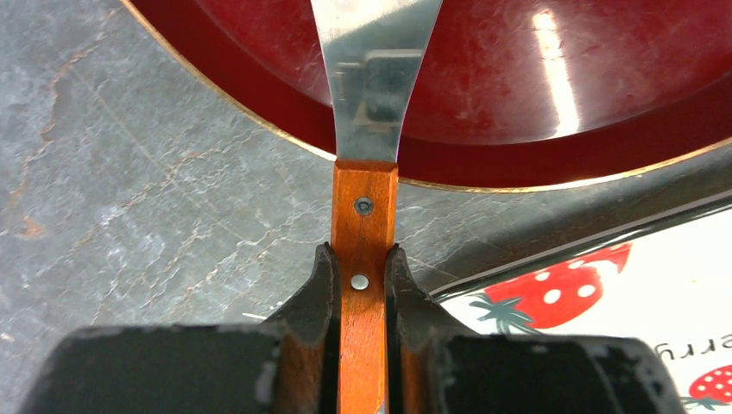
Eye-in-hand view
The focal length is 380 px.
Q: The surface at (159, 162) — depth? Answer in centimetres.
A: Approximately 19 cm
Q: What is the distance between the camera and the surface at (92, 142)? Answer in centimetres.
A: Approximately 18 cm
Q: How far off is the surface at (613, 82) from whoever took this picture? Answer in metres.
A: Approximately 0.14 m
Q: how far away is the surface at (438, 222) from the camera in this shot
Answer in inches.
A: Approximately 7 in
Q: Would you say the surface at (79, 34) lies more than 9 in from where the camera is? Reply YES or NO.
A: NO
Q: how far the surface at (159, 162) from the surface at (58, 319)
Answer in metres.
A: Approximately 0.17 m
